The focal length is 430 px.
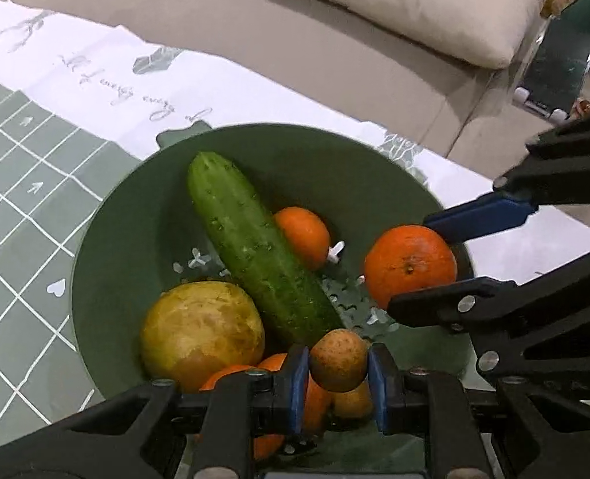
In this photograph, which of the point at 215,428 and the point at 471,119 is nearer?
the point at 215,428

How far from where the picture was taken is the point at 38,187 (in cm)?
30.9

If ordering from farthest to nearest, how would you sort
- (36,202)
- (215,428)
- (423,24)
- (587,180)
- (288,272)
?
(423,24), (36,202), (288,272), (587,180), (215,428)

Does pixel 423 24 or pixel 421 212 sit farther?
pixel 423 24

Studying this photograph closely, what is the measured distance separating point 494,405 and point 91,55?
51.0cm

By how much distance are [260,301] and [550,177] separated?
0.494 ft

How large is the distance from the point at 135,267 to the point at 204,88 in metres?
0.227

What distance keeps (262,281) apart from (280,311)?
0.018 meters

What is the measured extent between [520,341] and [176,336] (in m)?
0.146

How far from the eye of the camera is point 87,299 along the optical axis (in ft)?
0.605

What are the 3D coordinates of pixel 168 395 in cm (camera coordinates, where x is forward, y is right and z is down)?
(9.2, -3.0, 3.6)

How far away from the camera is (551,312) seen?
0.110 metres

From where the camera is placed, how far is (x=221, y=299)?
20.4cm

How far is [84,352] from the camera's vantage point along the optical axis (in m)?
0.162

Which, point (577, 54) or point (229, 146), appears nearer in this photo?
point (229, 146)

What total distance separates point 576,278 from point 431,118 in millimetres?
352

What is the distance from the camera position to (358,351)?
5.58 inches

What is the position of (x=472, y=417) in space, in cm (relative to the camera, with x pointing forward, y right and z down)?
(7.8, 3.6, 3.7)

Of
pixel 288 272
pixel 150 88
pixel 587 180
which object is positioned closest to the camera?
pixel 587 180

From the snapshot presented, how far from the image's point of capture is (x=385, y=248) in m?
0.182

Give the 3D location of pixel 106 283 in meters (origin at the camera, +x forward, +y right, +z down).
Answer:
(0.202, -0.096, 0.022)

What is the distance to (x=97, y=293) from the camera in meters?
0.193

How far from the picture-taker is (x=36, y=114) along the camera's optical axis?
36.3 cm
